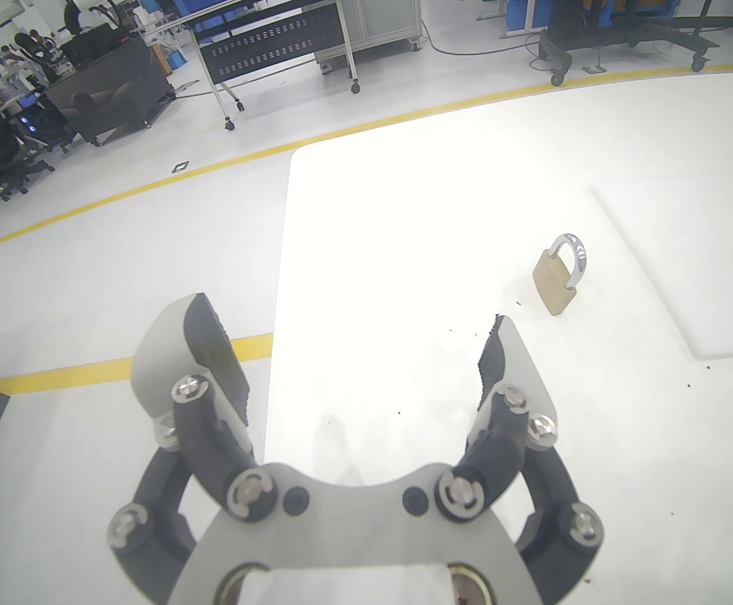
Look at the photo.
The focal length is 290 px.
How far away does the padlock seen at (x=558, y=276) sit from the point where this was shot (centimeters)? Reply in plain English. 21.6 cm.
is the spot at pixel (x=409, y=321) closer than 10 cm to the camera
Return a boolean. False
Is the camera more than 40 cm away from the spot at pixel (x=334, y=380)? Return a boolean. False
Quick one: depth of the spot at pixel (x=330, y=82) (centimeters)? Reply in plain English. 244.4 cm from the camera.
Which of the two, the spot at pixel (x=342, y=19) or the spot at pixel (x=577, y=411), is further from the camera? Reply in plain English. The spot at pixel (x=342, y=19) is further.
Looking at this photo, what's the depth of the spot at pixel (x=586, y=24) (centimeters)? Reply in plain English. Depth: 171.1 cm.
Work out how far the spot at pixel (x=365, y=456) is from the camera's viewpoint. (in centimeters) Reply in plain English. About 20.2 cm.
